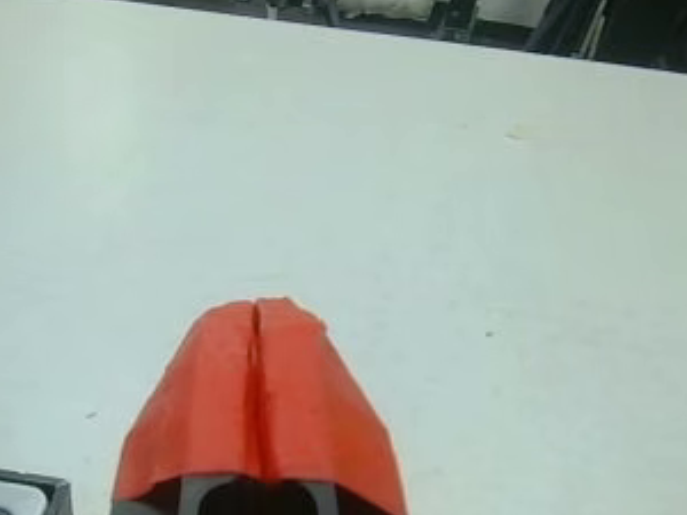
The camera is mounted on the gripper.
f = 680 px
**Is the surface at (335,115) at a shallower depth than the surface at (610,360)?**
No

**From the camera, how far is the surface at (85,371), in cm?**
Around 21.1 cm

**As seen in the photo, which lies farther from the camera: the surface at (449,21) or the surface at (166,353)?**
The surface at (449,21)

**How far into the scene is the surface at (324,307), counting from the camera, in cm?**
Around 26.3 cm

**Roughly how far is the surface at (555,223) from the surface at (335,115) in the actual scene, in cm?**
Around 15.5 cm

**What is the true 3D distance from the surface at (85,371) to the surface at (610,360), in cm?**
Around 18.8 cm

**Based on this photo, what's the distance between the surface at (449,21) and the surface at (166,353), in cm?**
Around 287.9 cm

